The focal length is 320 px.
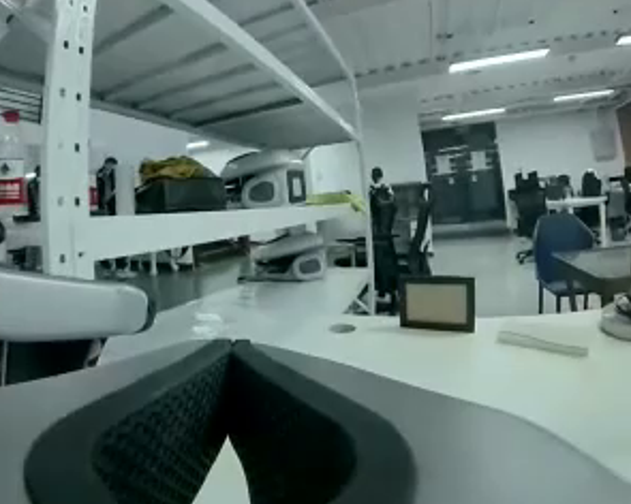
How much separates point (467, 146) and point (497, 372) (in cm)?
504.5

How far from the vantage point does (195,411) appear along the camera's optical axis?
0.287 feet

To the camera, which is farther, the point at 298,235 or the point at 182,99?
the point at 298,235

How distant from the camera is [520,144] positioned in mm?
4623

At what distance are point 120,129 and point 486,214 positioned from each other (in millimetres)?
5192

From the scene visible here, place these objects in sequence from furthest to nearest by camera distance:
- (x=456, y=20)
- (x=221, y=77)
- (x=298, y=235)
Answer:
(x=456, y=20)
(x=298, y=235)
(x=221, y=77)

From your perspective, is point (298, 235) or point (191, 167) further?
point (298, 235)

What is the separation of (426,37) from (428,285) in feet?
12.344

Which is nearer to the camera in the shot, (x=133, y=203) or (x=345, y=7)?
(x=133, y=203)

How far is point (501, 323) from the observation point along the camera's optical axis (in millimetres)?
654

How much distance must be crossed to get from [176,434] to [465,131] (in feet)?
18.101

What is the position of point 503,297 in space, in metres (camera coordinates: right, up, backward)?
(1.800, -0.485, -3.084)

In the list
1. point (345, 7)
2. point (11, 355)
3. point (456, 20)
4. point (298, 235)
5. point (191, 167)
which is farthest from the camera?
point (456, 20)

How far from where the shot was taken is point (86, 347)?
0.145 metres

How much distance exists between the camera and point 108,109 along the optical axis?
87.3 cm

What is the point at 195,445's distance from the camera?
8.8cm

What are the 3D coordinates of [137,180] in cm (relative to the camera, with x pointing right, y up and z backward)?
(-57.7, 22.0, -93.0)

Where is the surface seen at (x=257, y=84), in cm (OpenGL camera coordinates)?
(-16.9, 53.1, -92.0)

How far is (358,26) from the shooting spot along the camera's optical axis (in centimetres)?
290.2

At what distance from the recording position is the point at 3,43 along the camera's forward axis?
0.379 metres

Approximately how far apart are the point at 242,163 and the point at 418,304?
92.2cm

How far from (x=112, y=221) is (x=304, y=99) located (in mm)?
895

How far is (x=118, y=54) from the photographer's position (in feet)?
1.896
